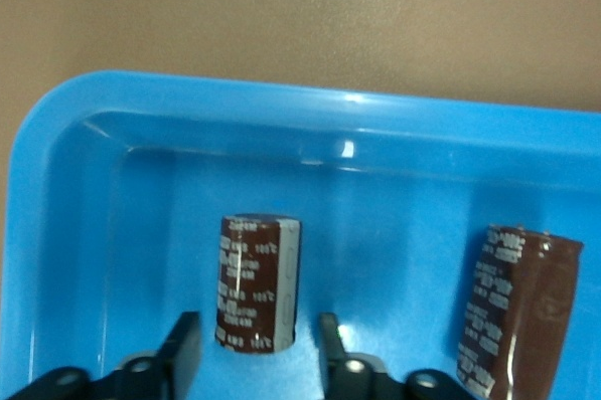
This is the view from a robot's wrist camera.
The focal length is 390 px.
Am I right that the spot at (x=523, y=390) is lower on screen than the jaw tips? Yes.
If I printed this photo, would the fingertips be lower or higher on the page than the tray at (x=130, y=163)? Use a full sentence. The fingertips are lower in the photo.
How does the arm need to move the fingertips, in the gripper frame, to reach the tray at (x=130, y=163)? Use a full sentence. Relative to the jaws and in their own frame, the tray is 5.0 centimeters left, 7.8 centimeters up and 0.2 centimeters back.
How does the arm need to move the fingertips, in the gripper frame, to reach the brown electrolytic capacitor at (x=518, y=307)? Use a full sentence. Relative to the jaws and in their own frame, the brown electrolytic capacitor at (x=518, y=307) is 9.1 centimeters right, 2.9 centimeters up and 3.1 centimeters back.
